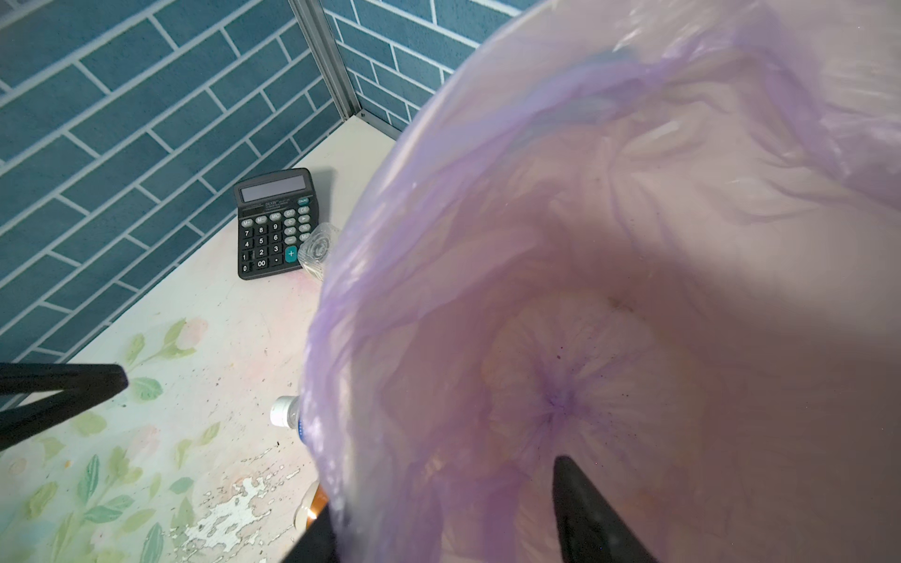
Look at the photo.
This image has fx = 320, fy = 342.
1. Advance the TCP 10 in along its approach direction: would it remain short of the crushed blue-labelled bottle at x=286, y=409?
no
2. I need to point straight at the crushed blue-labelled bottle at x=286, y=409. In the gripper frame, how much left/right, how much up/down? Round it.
Move the gripper 18 cm left and 17 cm down.
